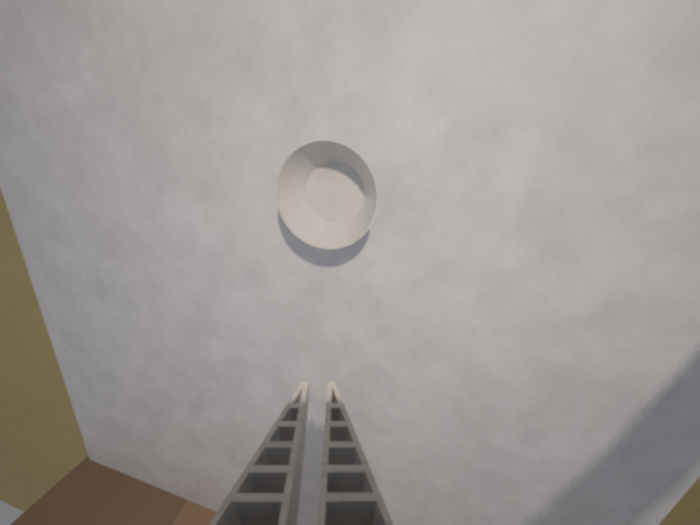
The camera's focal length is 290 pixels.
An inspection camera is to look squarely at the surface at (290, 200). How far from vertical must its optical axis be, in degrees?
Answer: 60
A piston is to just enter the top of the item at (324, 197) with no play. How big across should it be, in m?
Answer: 0.11
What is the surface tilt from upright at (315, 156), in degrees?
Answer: 31
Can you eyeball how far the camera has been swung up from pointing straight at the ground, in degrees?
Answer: 25
